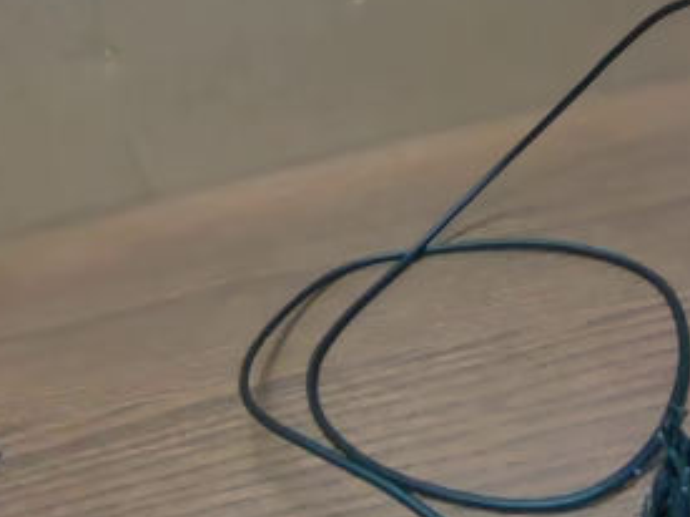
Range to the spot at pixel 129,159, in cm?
63.3 cm
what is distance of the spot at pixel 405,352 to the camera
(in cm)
41.4 cm
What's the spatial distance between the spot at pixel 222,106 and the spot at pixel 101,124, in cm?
9.7 cm
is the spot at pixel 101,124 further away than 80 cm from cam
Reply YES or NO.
NO
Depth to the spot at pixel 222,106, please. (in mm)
614 mm
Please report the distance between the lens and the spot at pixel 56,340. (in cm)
49.8 cm
